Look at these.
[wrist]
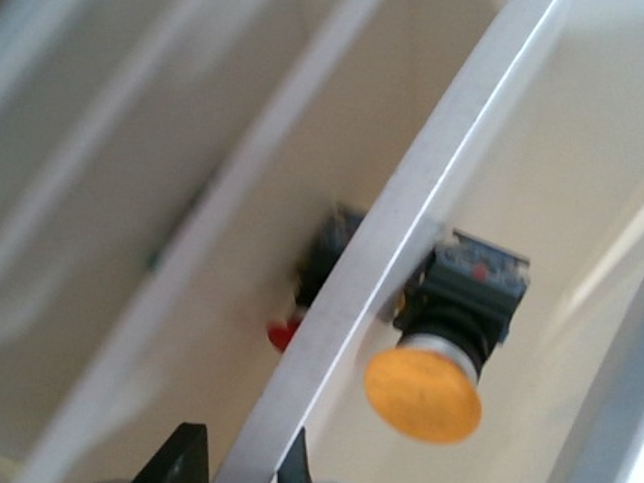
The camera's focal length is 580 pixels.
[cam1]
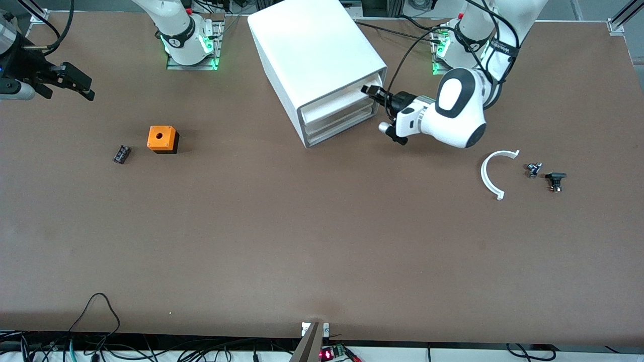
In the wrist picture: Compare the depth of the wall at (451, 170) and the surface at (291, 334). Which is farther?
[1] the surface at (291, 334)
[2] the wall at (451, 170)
1
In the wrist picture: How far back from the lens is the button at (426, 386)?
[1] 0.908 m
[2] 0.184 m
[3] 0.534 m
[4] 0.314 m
2
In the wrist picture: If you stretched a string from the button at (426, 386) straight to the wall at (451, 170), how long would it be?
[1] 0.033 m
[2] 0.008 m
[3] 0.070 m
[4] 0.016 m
3
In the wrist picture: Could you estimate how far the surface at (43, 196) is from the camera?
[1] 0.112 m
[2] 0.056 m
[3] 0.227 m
3
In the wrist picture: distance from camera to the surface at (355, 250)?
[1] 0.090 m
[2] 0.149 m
2
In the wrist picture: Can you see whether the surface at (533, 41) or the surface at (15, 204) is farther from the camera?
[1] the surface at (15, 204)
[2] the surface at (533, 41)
1
